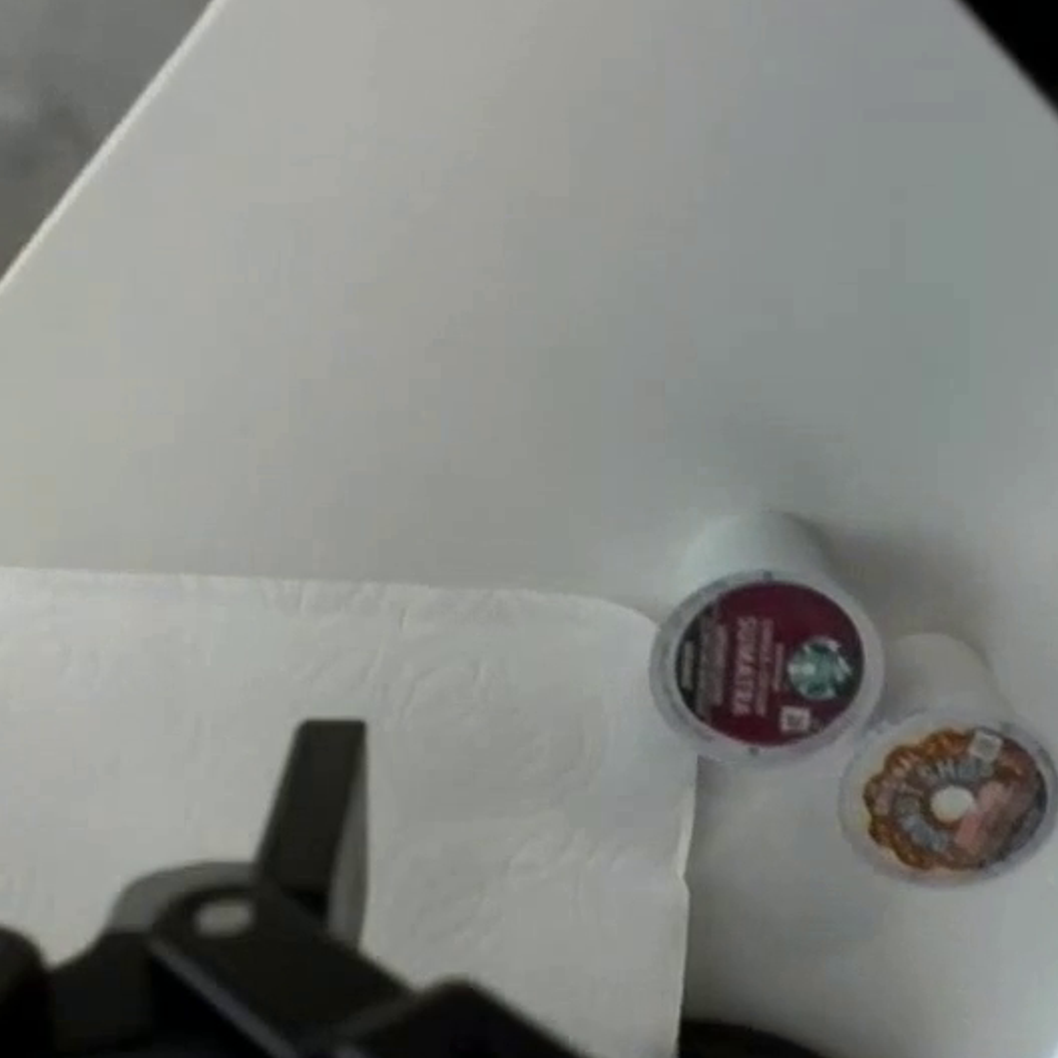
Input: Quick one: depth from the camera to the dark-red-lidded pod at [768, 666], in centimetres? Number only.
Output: 31.4
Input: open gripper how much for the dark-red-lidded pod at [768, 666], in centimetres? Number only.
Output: 4.7
